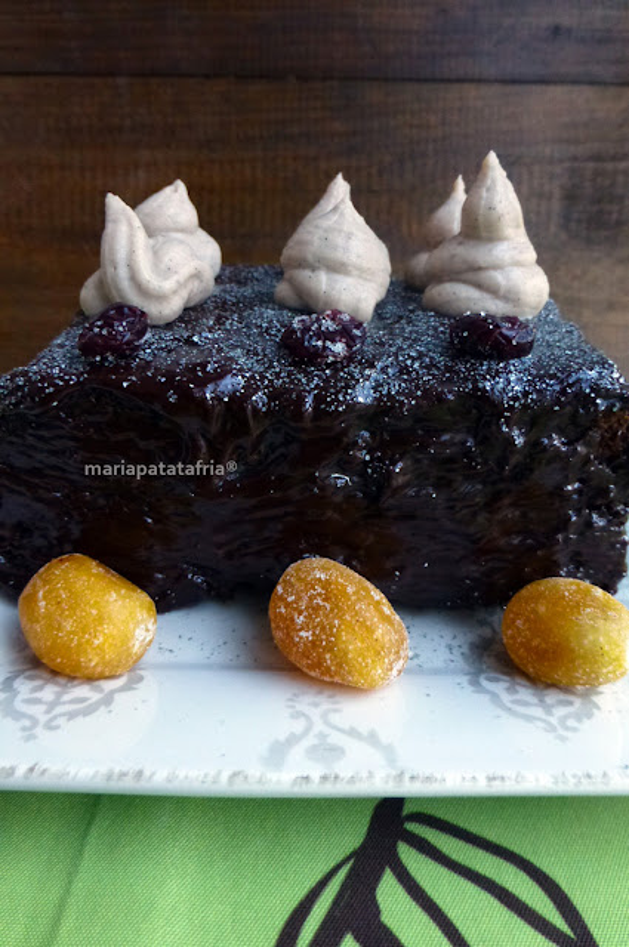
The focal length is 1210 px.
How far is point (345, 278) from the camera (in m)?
0.301
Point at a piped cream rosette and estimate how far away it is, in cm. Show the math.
Location: (487, 256)
Edges: (481, 311), (495, 154)
Size in the image = sqrt((495 - 481)^2 + (311 - 154)^2) = 158 px
Real size ≈ 3.9 cm
Depth = focal length * real size / size in the image = 1210 * 3.9 / 158 = 29.9 cm
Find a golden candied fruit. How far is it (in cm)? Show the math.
Location: (86, 619)
Edges: (24, 591), (148, 645)
Size in the image = sqrt((148 - 24)^2 + (645 - 591)^2) = 135 px
Real size ≈ 2.9 cm
Depth = focal length * real size / size in the image = 1210 * 2.9 / 135 = 26.0 cm
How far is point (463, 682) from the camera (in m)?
0.266
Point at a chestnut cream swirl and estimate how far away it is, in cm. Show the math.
Location: (335, 259)
Edges: (333, 308), (338, 175)
Size in the image = sqrt((338 - 333)^2 + (308 - 175)^2) = 133 px
Real size ≈ 3.3 cm
Depth = focal length * real size / size in the image = 1210 * 3.3 / 133 = 30.0 cm
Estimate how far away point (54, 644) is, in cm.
25.6
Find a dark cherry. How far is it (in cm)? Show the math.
Location: (492, 336)
Edges: (450, 332), (535, 339)
Size in the image = sqrt((535 - 450)^2 + (339 - 332)^2) = 85 px
Real size ≈ 1.9 cm
Depth = focal length * real size / size in the image = 1210 * 1.9 / 85 = 27.0 cm
